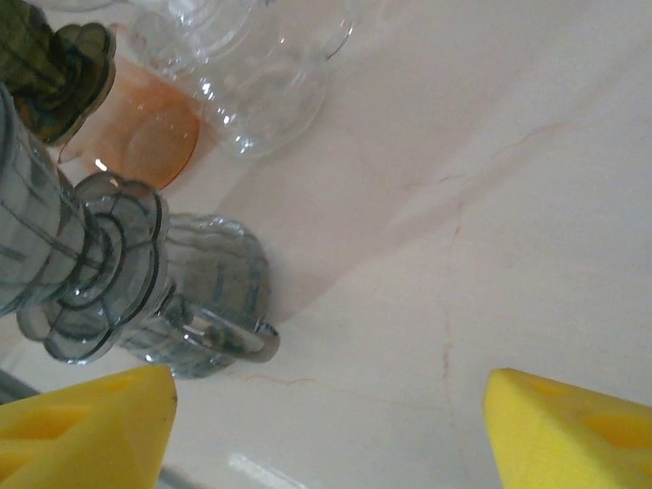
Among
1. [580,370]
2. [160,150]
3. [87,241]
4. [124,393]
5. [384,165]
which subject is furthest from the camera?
[160,150]

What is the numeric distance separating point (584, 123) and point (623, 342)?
122mm

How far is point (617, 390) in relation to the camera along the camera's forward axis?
185 mm

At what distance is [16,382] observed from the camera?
333 millimetres

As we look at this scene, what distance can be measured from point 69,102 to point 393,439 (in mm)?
282

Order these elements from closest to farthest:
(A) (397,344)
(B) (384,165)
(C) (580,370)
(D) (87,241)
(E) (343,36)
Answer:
(D) (87,241) < (C) (580,370) < (A) (397,344) < (B) (384,165) < (E) (343,36)

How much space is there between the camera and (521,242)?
0.220 meters

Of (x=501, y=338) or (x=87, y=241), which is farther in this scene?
(x=501, y=338)

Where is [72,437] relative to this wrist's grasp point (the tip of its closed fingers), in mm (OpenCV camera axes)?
(-40, -4, -33)

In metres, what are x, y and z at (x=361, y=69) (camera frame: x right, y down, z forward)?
(0.028, -0.130, 0.297)

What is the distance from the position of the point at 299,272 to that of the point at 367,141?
0.102 m

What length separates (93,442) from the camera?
0.063m

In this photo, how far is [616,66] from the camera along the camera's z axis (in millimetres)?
229

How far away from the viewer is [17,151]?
12.3 cm

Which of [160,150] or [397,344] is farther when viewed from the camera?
[160,150]

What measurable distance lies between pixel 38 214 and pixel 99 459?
0.334 ft

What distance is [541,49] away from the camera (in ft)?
0.819

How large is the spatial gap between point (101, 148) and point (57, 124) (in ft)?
0.418

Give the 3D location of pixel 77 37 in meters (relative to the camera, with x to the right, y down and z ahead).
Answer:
(-0.164, -0.138, 0.264)

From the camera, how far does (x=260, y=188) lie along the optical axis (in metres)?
0.298

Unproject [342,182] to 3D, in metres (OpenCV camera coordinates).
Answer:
(0.013, -0.042, 0.274)

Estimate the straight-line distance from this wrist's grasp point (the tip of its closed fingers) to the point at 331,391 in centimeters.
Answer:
15.0

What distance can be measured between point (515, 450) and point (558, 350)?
143 millimetres

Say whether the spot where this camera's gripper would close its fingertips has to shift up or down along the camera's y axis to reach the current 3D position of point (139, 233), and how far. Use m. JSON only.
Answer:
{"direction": "up", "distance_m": 0.039}

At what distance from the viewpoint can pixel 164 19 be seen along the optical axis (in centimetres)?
21.3

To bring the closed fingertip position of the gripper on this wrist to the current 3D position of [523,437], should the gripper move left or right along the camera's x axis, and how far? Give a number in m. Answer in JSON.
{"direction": "right", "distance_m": 0.037}

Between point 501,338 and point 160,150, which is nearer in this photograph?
point 501,338
